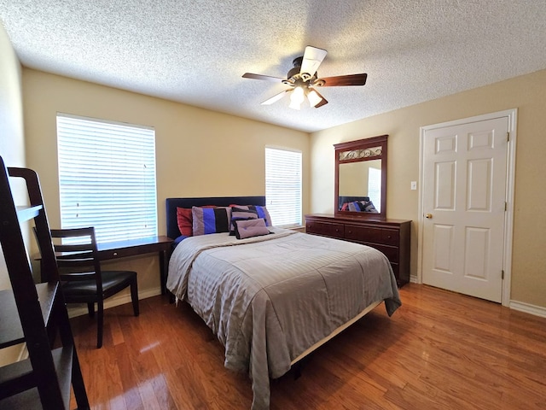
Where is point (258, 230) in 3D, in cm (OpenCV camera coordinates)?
(-17, 31, 286)

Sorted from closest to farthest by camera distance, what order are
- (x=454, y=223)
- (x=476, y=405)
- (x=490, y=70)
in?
(x=476, y=405)
(x=490, y=70)
(x=454, y=223)

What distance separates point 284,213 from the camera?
4.53m

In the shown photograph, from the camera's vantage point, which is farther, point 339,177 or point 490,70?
point 339,177

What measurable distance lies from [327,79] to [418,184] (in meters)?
2.18

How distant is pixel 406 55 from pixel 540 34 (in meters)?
0.92

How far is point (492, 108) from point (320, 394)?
3.38 m

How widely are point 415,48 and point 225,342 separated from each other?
2.74 metres

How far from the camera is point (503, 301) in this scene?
2.62 metres

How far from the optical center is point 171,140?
3.10 meters

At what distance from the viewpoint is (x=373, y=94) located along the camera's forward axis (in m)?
2.89

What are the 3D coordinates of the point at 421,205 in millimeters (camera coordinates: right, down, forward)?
(2066, 6, 3260)

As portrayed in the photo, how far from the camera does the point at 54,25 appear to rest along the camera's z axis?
168cm

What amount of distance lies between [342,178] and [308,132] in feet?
4.13

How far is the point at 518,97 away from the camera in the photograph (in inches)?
97.9

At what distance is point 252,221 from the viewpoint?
2.93 meters

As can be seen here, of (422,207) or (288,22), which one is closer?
(288,22)

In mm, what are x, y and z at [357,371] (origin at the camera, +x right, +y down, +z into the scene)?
(615, 1202, 1691)

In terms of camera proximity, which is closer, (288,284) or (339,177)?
(288,284)

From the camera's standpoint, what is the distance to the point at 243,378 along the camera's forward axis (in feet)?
5.34

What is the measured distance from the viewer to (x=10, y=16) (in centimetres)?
159

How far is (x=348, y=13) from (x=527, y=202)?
8.79ft

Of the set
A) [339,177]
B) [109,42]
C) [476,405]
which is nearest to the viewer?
[476,405]
